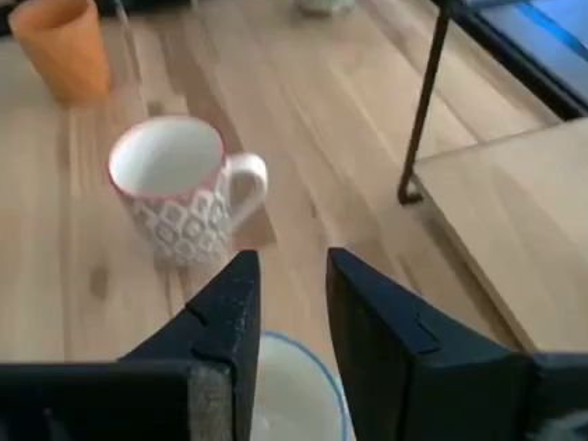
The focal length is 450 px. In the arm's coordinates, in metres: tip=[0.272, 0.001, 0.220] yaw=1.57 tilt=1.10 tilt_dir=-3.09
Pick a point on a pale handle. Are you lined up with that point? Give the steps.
Pale handle: pixel (245, 163)
Going straight down, the gripper lands at: (301, 428)
Error right in the picture ≈ -0.028 m
Error up in the picture ≈ 0.169 m
Picture right, in the arm's axes = (cos(yaw), sin(yaw)) = (cos(1.57), sin(1.57)) = (0.001, 1.000)
Picture up, in the arm's axes = (-sin(yaw), cos(yaw)) = (-1.000, 0.001)
Move = error right × picture right + error up × picture up = -0.028 × (0.001, 1.000) + 0.169 × (-1.000, 0.001) = (-0.169, -0.028) m
Goal = tip + move = (0.272, 0.001) + (-0.169, -0.028) = (0.103, -0.027) m
Distance to move = √((-0.169)² + (-0.028)²) = 0.171 m
Lined up (within 0.02 m)? 0.171 ≥ 0.02, so no
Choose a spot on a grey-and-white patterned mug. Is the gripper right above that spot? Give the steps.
Grey-and-white patterned mug: pixel (173, 169)
Going straight down, the gripper lands at: (301, 428)
Error right in the picture ≈ -0.085 m
Error up in the picture ≈ 0.187 m
Picture right, in the arm's axes = (cos(yaw), sin(yaw)) = (cos(1.57), sin(1.57)) = (0.001, 1.000)
Picture up, in the arm's axes = (-sin(yaw), cos(yaw)) = (-1.000, 0.001)
Move = error right × picture right + error up × picture up = -0.085 × (0.001, 1.000) + 0.187 × (-1.000, 0.001) = (-0.187, -0.085) m
Goal = tip + move = (0.272, 0.001) + (-0.187, -0.085) = (0.085, -0.084) m
Distance to move = √((-0.187)² + (-0.085)²) = 0.205 m
Lined up (within 0.02 m)? 0.205 ≥ 0.02, so no
